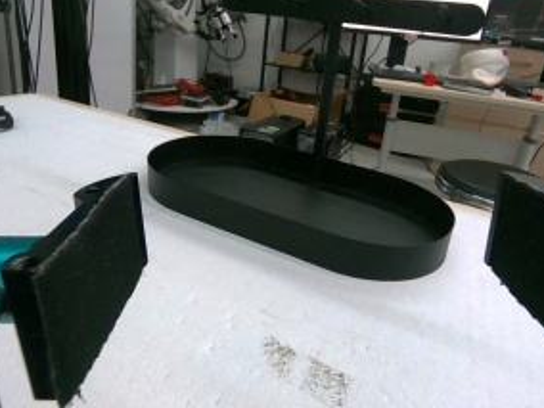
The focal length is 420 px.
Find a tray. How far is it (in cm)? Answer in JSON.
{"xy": [347, 217], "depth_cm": 39.8}
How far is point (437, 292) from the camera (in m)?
0.300
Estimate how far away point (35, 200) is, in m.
0.364
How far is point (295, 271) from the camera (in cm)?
30.5
